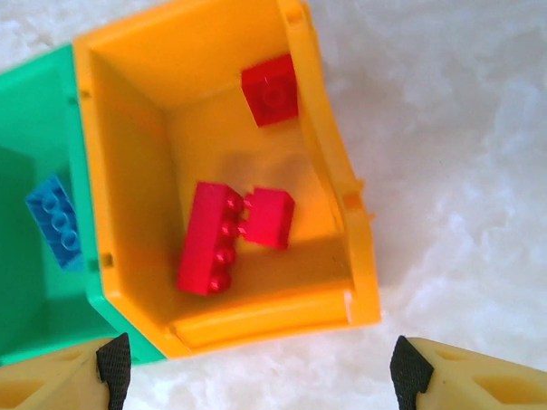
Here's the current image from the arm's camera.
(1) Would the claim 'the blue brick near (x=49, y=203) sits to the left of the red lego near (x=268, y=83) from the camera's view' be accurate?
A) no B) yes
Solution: B)
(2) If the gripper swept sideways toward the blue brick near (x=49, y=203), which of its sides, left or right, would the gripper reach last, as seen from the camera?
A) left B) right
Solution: A)
